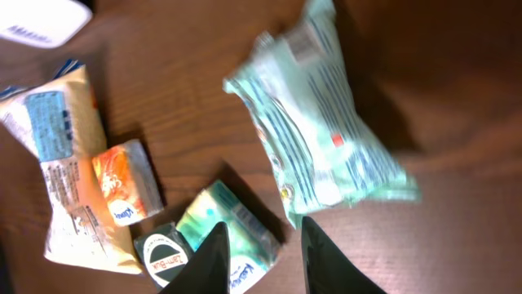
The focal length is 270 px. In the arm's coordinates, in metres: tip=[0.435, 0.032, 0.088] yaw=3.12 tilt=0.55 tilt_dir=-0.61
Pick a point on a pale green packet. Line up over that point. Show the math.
Pale green packet: pixel (336, 167)
Going straight down, the gripper lands at: (307, 196)
Gap right in the picture ≈ 0.015 m
Gap up in the picture ≈ 0.017 m
Picture right, in the arm's axes = (cos(yaw), sin(yaw)) = (cos(3.12), sin(3.12)) = (-1.000, 0.022)
Picture up, in the arm's axes = (-sin(yaw), cos(yaw)) = (-0.022, -1.000)
Move = gap right · picture right + gap up · picture up = 0.015 · (-1.000, 0.022) + 0.017 · (-0.022, -1.000) = (-0.015, -0.017) m
New position = tip + move = (0.435, 0.032) + (-0.015, -0.017) = (0.420, 0.015) m
Length of the move = √((-0.015)² + (-0.017)²) = 0.023 m
Lined up before moving (within 0.02 m)? 0.023 ≥ 0.02, so no
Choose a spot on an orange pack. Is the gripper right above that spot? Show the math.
Orange pack: pixel (122, 167)
Going straight down, the gripper lands at: (307, 196)
Gap right in the picture ≈ -0.173 m
Gap up in the picture ≈ -0.003 m
Picture right, in the arm's axes = (cos(yaw), sin(yaw)) = (cos(3.12), sin(3.12)) = (-1.000, 0.022)
Picture up, in the arm's axes = (-sin(yaw), cos(yaw)) = (-0.022, -1.000)
Move = gap right · picture right + gap up · picture up = -0.173 · (-1.000, 0.022) + (-0.003) · (-0.022, -1.000) = (0.173, -0.001) m
New position = tip + move = (0.435, 0.032) + (0.173, -0.001) = (0.608, 0.031) m
Length of the move = √(0.173² + (-0.001)²) = 0.173 m
Lined up (within 0.02 m)? 0.173 ≥ 0.02, so no
